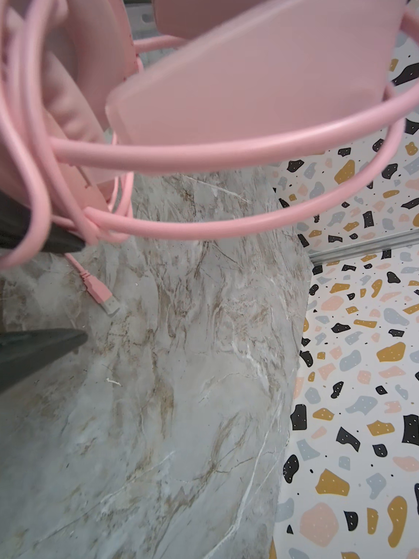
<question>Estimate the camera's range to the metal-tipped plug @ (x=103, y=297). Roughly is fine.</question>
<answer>Around 263 millimetres</answer>
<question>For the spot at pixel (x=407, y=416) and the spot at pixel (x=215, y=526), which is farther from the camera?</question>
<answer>The spot at pixel (x=407, y=416)</answer>
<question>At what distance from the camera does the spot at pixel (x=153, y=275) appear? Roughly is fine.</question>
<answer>Around 320 millimetres</answer>
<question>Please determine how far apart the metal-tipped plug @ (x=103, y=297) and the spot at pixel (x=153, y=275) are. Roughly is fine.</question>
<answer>Around 72 millimetres</answer>
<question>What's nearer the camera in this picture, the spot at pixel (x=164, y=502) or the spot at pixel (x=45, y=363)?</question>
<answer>The spot at pixel (x=45, y=363)</answer>
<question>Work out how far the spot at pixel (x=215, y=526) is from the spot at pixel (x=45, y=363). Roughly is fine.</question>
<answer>Around 385 millimetres</answer>
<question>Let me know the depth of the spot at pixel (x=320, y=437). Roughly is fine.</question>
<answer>Around 494 millimetres</answer>
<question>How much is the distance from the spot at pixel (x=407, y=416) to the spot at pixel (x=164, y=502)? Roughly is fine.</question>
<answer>Around 435 millimetres</answer>
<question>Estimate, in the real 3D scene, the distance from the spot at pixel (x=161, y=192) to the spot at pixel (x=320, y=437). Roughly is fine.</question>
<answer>Around 548 millimetres</answer>
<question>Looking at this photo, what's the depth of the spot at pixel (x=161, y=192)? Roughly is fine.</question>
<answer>Around 362 millimetres</answer>
